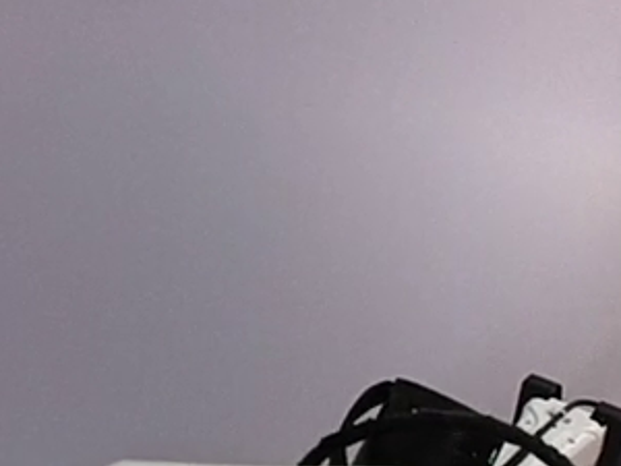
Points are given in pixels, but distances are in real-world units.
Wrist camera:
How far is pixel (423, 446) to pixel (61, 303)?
Approximately 24.5 in
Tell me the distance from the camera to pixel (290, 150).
Approximately 30.3 in
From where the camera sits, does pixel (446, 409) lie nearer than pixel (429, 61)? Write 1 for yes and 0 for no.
1
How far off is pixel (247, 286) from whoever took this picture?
Approximately 30.2 in
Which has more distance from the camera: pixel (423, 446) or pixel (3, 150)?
Pixel (3, 150)
